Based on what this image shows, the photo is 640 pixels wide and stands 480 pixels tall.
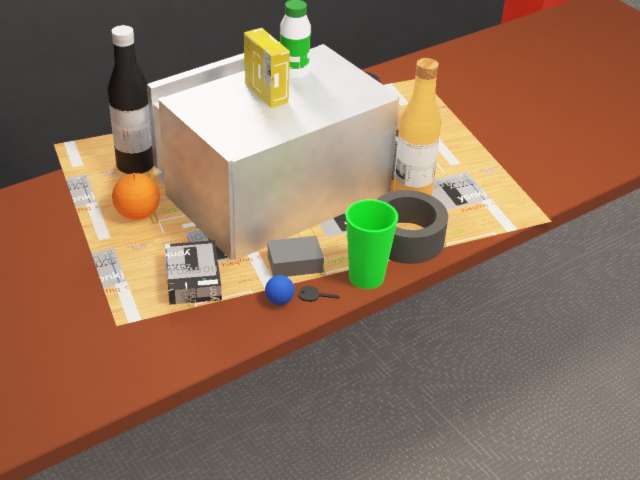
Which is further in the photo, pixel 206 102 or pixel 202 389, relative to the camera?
pixel 206 102

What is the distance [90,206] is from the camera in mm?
1490

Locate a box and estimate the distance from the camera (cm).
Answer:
[193,272], 134.4 cm

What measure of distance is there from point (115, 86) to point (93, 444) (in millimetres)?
546

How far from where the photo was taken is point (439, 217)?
1.42 meters

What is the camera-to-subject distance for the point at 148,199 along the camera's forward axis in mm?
1435

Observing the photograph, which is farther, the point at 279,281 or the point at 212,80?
the point at 212,80

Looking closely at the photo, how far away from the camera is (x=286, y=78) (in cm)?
138.6

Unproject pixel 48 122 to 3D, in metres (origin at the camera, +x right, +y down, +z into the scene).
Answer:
(-0.495, -0.214, 1.830)

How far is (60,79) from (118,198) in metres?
0.46

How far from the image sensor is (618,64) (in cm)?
187.8

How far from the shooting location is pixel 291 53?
1442mm

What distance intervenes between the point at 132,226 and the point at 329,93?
344 mm

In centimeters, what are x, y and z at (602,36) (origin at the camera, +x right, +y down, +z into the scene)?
(55.2, -39.7, 196.1)

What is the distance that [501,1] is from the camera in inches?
93.70

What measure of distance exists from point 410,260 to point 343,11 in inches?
33.90

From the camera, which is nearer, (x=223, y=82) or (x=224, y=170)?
(x=224, y=170)

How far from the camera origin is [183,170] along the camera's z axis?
1.43m
